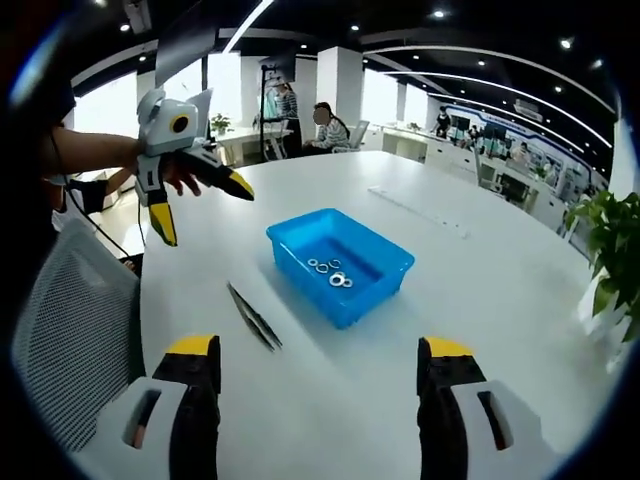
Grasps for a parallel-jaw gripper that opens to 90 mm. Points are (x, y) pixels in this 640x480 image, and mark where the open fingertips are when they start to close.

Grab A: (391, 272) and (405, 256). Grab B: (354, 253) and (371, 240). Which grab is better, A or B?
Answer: B

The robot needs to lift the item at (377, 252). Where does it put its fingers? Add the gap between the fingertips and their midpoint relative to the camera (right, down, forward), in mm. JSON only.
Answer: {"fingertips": [[294, 302], [312, 265]], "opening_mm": 64, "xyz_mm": [-20, 45, 247]}

